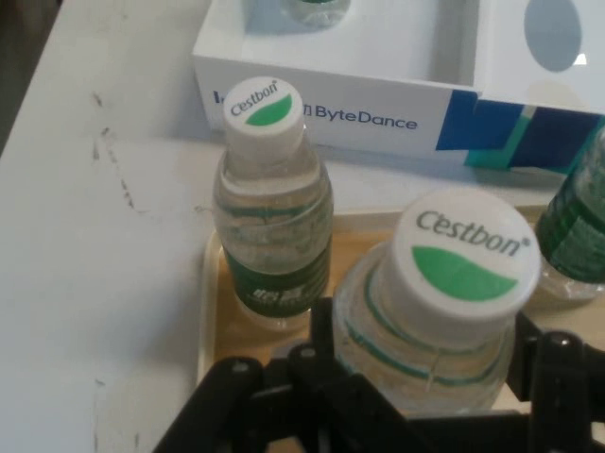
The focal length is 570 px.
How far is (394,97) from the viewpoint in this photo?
1.285ft

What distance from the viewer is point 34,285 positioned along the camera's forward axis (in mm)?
394

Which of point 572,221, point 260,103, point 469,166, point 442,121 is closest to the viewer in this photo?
point 260,103

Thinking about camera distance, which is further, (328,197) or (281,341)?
(281,341)

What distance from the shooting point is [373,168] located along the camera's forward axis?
0.439 m

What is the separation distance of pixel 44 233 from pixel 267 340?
0.183 meters

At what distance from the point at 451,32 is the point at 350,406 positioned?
0.467 meters

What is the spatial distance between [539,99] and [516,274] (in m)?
0.290

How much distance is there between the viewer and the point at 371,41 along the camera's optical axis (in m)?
0.504

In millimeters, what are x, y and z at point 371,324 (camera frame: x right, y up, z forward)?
(17, -25, 147)

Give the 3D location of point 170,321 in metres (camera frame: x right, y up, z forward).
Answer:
(-0.088, -0.063, 0.379)

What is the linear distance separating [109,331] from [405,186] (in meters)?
0.233

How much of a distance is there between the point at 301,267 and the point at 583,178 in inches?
6.17

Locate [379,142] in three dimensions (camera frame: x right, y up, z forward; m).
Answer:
(0.058, 0.064, 0.435)

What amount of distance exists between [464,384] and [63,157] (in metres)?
0.389

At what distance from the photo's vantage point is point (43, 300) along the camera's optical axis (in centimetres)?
38.8

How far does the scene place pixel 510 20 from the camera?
0.413m

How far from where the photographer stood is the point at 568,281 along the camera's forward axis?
353 mm

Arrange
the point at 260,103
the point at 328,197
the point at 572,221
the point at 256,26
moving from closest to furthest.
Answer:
the point at 260,103
the point at 328,197
the point at 572,221
the point at 256,26

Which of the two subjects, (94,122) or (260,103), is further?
(94,122)

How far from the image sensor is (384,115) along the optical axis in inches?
16.08

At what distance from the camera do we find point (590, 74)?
0.386 m
